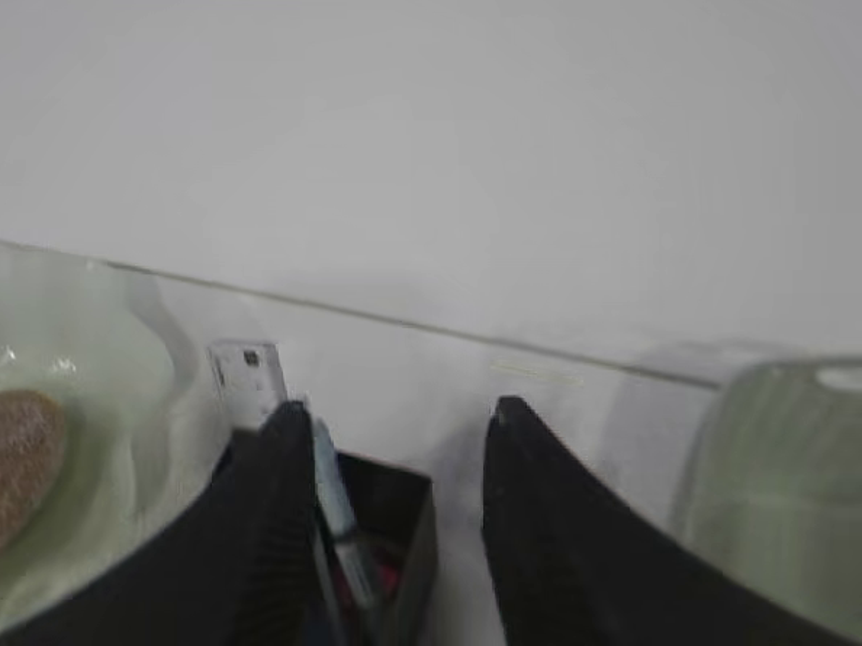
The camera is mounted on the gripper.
Input: To aim straight at the grey pen @ [360, 569], how far up or down in the end effector's frame should the gripper travel? Measure in mm.
Output: down: 119
Input: Am I to the right of the grey pen @ [360, 569], meaning I should slide left? True or false?
Output: True
Input: Would the grey pen @ [360, 569] remain out ahead of the end effector after it moves 120 mm forward? True or false?
Output: False
